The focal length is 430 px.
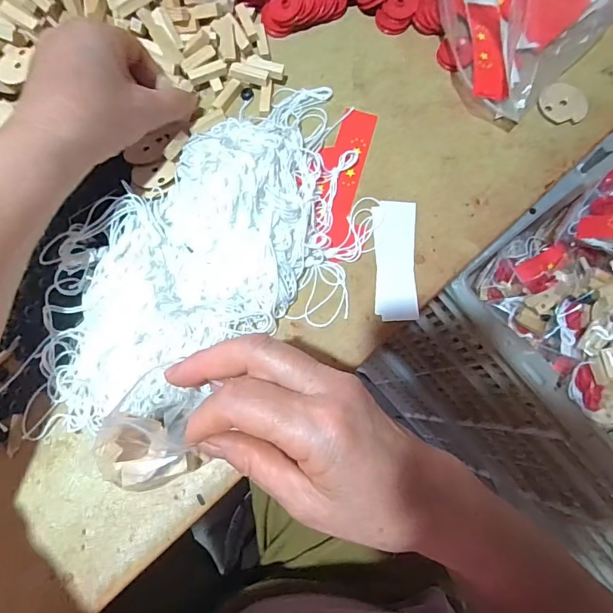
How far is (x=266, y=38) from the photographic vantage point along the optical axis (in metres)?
0.36

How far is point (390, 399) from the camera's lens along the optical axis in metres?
1.04

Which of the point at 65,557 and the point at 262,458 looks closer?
the point at 262,458

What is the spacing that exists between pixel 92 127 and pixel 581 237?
45.5 cm

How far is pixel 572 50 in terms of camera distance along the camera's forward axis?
0.36 metres

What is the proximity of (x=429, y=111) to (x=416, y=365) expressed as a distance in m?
0.41

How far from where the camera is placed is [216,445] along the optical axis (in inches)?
8.15

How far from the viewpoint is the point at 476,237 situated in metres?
0.33

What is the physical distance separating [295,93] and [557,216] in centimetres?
32.2

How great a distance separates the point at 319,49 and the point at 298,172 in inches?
5.09

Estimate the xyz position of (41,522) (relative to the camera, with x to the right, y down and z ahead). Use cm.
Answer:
(-17.2, 14.0, 27.7)

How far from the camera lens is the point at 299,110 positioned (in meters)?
0.35

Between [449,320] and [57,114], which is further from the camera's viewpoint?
[449,320]

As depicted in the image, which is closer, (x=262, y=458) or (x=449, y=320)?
(x=262, y=458)

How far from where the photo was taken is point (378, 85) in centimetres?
35.9

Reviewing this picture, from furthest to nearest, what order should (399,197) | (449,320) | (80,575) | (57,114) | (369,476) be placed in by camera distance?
(449,320), (399,197), (80,575), (57,114), (369,476)

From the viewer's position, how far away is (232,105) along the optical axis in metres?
0.35

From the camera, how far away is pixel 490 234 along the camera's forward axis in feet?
1.09

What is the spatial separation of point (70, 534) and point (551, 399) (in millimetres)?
400

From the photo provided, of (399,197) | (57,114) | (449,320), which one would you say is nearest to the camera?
(57,114)

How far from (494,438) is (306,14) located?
57.6 centimetres

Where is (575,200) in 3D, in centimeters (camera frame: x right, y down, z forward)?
(28.6, -11.2, 46.3)

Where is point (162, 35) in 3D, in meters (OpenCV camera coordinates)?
(-0.112, -0.211, 0.333)
